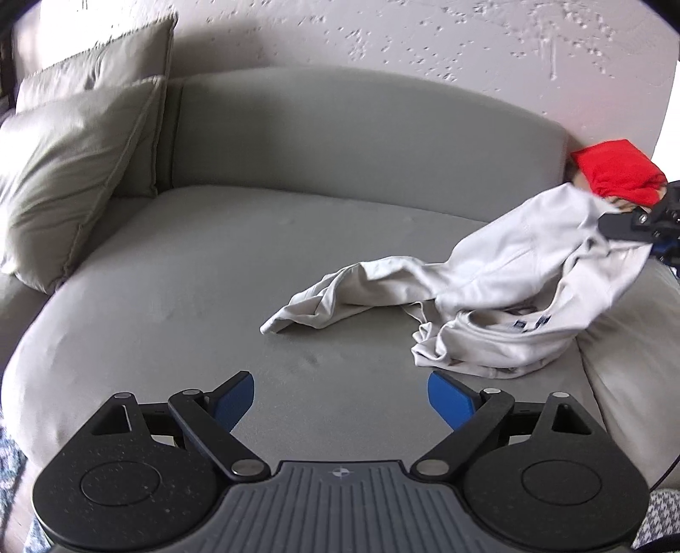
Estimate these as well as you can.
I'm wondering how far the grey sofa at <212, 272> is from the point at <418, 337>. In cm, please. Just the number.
28.2
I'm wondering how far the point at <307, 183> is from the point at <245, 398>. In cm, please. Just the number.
55.0
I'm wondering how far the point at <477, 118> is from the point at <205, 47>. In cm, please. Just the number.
67.8
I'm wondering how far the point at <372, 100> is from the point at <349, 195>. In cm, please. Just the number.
20.0
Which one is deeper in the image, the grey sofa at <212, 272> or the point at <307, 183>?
point at <307, 183>
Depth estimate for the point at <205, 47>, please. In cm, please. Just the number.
55.7
